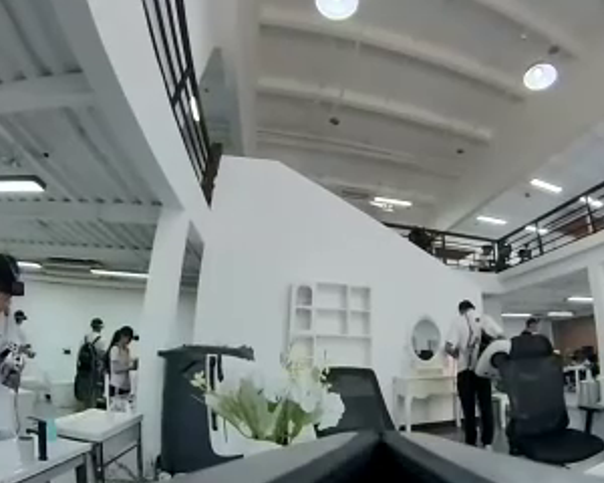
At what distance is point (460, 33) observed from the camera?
188.19 inches

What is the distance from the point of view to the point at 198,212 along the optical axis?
150.24 inches

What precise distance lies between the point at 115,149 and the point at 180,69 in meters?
1.020

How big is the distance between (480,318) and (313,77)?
608.0 cm

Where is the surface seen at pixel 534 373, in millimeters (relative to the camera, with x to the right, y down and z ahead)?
(1633, 933, 1623)

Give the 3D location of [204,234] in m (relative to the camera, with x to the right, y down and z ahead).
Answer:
(-1.281, -0.103, 4.069)

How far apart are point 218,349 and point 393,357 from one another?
8.013ft

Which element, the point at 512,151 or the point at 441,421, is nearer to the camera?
the point at 441,421

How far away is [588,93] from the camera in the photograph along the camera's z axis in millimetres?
4062

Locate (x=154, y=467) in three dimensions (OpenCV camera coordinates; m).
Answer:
(-1.397, 1.889, 2.204)

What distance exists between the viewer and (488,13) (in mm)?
4212

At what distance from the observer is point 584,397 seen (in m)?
3.313

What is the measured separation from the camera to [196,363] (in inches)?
90.89

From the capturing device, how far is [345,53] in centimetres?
581.8

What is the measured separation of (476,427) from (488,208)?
8.339 meters

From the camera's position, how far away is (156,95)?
2.278 meters

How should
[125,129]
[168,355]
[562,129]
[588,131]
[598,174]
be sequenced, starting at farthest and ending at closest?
[598,174] → [562,129] → [588,131] → [168,355] → [125,129]

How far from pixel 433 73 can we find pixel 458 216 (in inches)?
191.91

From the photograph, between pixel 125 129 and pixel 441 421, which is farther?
pixel 441 421

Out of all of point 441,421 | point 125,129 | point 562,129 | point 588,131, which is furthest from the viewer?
point 562,129

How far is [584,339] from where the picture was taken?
21.983ft

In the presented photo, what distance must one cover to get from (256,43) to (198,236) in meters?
4.159

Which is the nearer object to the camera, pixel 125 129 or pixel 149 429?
pixel 125 129
